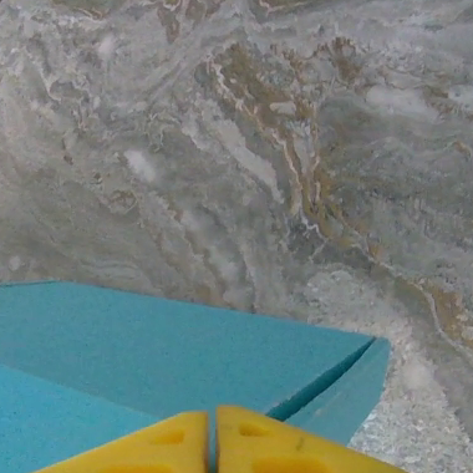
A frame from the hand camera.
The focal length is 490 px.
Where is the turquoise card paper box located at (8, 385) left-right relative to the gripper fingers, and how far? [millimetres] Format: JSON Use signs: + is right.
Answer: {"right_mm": -55}
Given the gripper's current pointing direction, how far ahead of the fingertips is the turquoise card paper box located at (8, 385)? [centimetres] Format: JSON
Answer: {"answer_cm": 3.4}
